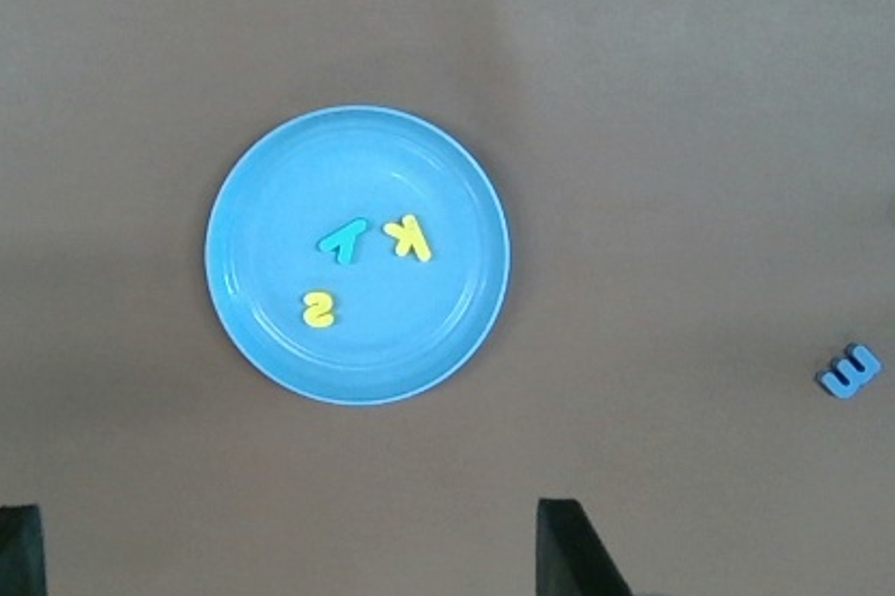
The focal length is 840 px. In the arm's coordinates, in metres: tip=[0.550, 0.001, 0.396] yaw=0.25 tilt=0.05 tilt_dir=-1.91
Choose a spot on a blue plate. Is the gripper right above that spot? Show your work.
Blue plate: pixel (356, 231)
Spot straight below the gripper: (348, 219)
Offset right in the image ≈ 0.005 m
Offset up in the image ≈ -0.009 m
Image right, in the arm's axes = (cos(yaw), sin(yaw)) = (cos(0.25), sin(0.25)) = (0.969, 0.247)
Image up, in the arm's axes = (-sin(yaw), cos(yaw)) = (-0.247, 0.969)
Move = offset right × image right + offset up × image up = 0.005 × (0.969, 0.247) + (-0.009) × (-0.247, 0.969) = (0.007, -0.007) m
New position = tip + move = (0.550, 0.001) + (0.007, -0.007) = (0.557, -0.006) m
Distance to move = √(0.007² + (-0.007)²) = 0.010 m
Lined up (within 0.02 m)? 0.010 < 0.02, so yes
